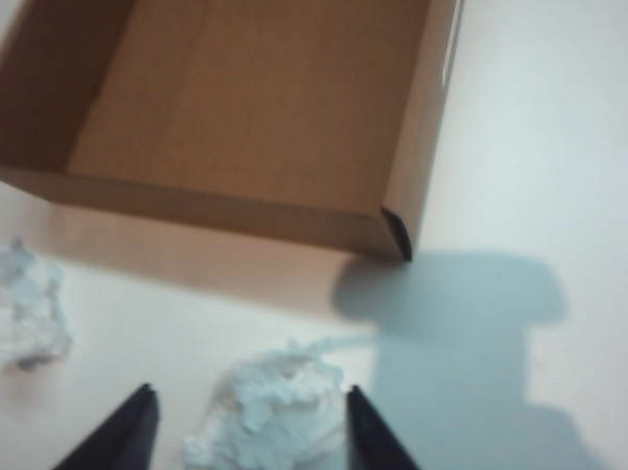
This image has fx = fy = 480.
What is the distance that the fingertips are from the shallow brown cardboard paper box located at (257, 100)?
approx. 17.9 cm
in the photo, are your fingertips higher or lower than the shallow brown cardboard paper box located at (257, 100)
lower
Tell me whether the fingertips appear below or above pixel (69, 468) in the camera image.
above
